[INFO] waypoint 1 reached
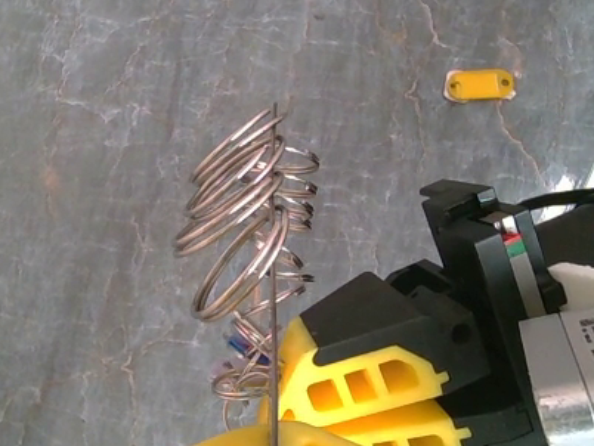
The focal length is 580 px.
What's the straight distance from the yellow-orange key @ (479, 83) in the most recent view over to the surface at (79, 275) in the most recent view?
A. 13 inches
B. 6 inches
A.
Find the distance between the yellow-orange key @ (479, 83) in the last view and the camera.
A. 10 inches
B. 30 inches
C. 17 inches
C.
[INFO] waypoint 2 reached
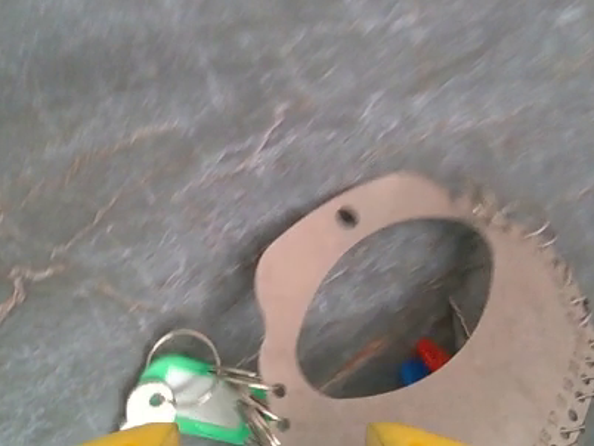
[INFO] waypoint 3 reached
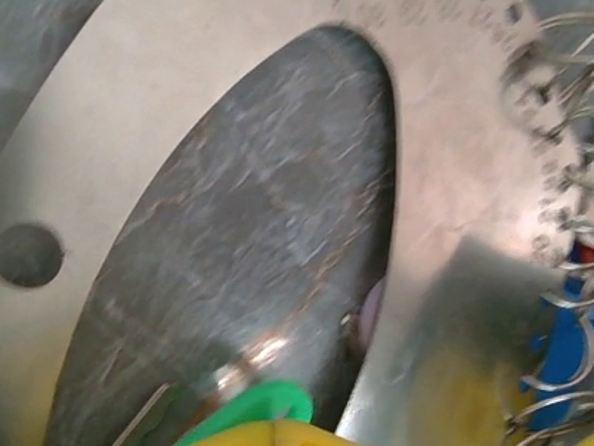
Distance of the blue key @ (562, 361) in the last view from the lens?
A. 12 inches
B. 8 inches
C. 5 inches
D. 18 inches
C.
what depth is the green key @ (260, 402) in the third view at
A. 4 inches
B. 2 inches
A.
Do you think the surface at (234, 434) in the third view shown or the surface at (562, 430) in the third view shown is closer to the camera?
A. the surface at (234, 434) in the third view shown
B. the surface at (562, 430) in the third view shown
A.
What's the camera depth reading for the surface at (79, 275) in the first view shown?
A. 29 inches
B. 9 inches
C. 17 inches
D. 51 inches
C.
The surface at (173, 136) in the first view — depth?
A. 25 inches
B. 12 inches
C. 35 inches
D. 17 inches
D.
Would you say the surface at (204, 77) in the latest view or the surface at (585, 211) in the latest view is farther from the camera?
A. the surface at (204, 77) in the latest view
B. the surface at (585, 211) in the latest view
B.
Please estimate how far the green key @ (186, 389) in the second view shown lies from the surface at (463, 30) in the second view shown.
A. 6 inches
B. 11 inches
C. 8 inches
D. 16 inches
C.
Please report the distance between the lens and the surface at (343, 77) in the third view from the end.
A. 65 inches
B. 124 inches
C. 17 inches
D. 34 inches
C.
